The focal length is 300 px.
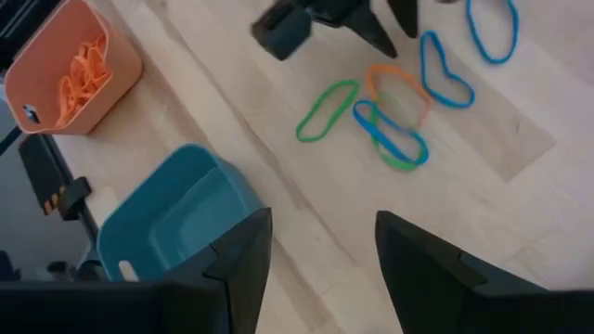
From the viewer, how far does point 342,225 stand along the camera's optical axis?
0.28m

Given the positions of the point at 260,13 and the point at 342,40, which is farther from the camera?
the point at 260,13

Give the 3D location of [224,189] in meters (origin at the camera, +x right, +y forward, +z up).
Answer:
(-0.078, 0.318, -0.022)

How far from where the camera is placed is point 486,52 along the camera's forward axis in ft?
0.84

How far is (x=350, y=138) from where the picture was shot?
28.5cm

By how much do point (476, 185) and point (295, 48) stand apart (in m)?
0.18

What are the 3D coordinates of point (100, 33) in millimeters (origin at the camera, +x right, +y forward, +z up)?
(-251, 378, 172)

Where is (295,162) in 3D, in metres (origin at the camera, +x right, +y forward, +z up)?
(-0.002, 0.299, 0.006)

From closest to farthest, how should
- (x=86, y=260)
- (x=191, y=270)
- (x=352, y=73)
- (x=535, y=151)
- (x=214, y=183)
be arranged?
(x=191, y=270) < (x=535, y=151) < (x=352, y=73) < (x=214, y=183) < (x=86, y=260)

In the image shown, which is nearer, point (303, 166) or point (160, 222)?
point (303, 166)

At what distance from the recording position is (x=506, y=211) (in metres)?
0.24

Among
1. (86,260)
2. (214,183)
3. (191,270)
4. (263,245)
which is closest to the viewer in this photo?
(191,270)

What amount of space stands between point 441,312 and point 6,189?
93.26 inches

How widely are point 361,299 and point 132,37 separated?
414 millimetres

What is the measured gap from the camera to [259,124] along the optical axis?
1.037 feet

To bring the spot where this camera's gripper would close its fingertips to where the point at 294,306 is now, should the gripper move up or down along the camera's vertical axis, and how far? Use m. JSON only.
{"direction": "down", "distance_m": 0.112}

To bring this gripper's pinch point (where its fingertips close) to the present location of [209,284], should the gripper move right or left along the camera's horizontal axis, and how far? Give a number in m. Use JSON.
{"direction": "left", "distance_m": 0.027}

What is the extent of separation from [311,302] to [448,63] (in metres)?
0.25

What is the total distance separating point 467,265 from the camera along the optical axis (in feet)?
0.22

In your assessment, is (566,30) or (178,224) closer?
(566,30)

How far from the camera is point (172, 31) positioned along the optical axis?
1.206ft

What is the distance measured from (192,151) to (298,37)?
0.14m

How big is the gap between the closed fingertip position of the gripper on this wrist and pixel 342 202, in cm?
17.5

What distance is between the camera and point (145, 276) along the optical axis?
0.30 m

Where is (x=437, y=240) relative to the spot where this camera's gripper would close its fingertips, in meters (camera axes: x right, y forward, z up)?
(0.027, -0.029, -0.001)

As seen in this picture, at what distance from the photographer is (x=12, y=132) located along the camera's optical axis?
68.24 inches

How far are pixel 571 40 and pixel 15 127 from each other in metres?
2.40
